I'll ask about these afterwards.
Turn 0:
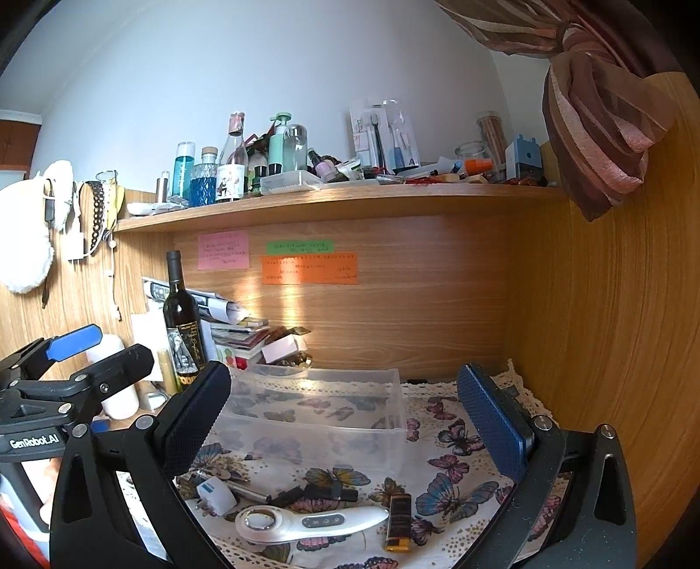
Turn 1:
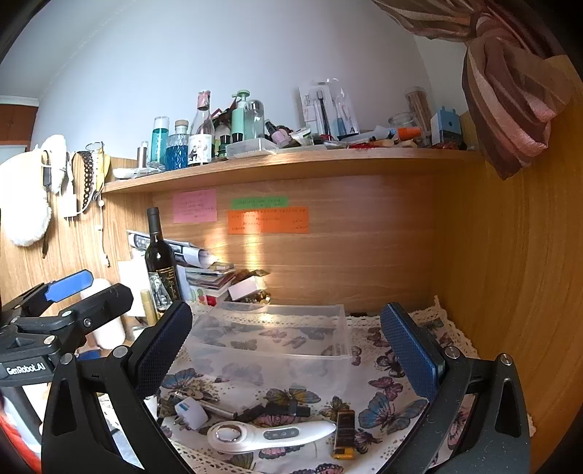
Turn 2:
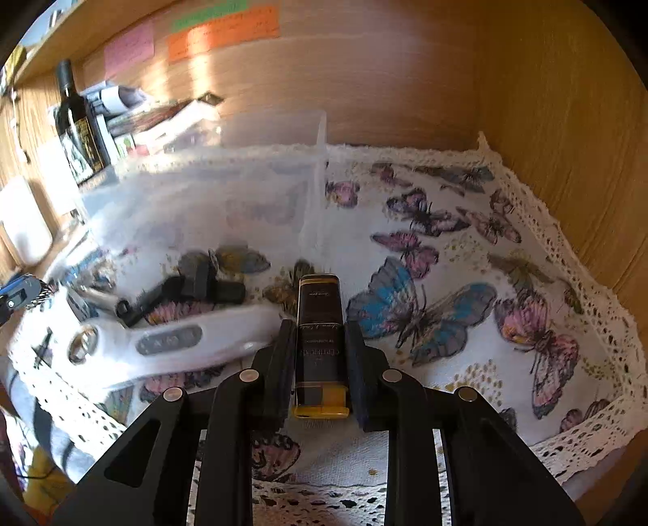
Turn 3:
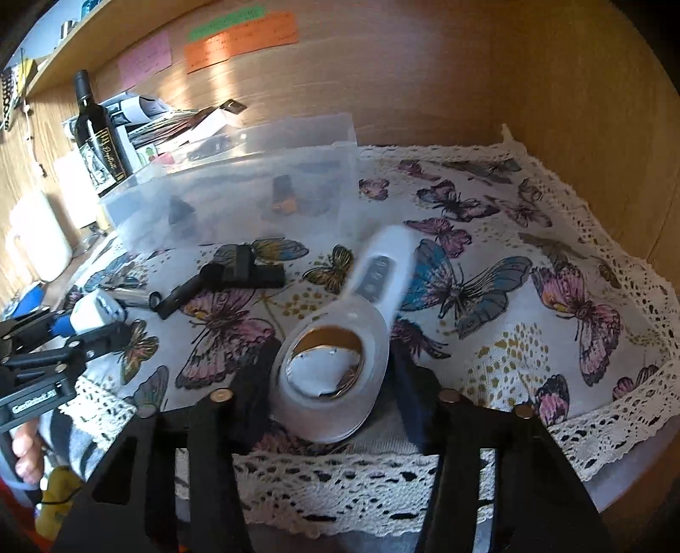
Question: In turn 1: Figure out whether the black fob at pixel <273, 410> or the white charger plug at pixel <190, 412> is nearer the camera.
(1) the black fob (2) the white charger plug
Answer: 2

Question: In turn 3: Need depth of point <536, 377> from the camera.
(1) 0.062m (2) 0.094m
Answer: 2

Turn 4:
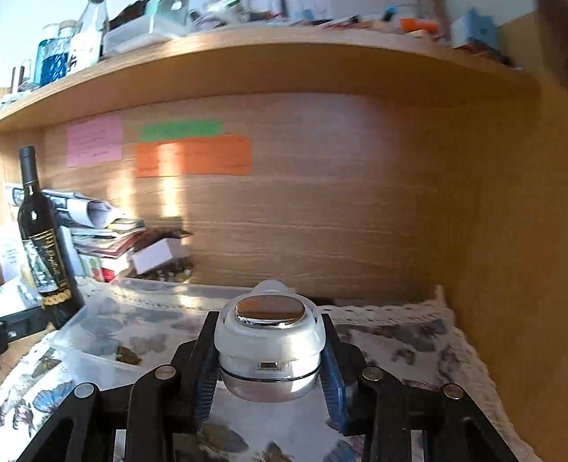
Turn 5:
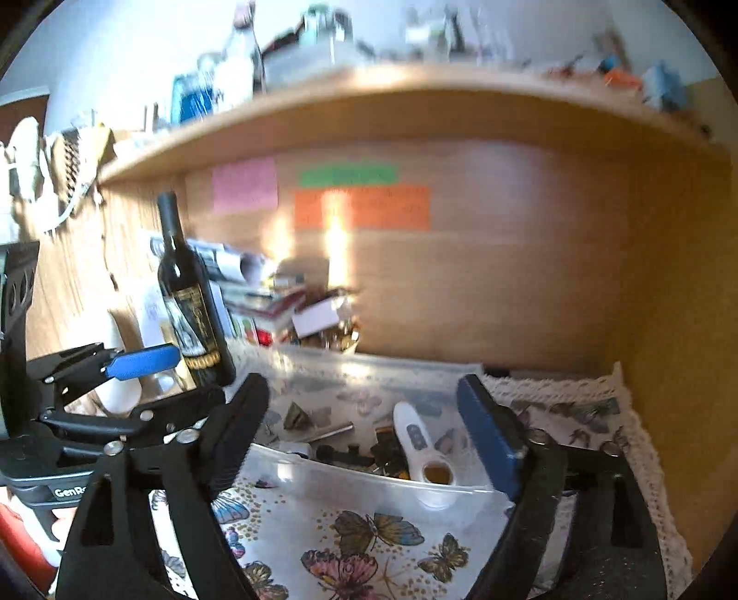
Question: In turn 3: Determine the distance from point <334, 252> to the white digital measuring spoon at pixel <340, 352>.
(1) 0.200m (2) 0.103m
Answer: 2

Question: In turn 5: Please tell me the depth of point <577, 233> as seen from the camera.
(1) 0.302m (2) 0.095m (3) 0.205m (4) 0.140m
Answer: 1

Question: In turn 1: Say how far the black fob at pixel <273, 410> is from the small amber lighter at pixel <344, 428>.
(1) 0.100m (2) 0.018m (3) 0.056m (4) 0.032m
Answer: 1

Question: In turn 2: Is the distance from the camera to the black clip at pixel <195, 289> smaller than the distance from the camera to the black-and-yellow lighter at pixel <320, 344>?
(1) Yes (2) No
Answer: 2

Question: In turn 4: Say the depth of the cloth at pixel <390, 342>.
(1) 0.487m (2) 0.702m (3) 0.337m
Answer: 3

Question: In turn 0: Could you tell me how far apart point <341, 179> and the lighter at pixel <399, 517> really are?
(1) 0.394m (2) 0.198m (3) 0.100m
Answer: 1

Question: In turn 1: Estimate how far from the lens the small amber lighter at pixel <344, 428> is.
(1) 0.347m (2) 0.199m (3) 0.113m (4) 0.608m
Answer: 2

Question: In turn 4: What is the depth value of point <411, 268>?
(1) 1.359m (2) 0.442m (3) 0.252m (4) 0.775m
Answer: 2

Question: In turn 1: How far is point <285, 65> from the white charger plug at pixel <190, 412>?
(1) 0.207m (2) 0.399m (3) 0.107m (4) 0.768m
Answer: 4

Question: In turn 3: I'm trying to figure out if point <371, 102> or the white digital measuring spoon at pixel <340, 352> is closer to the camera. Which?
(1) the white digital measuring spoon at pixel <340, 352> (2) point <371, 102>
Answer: 1

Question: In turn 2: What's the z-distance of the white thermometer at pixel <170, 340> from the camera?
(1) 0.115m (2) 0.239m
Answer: 1

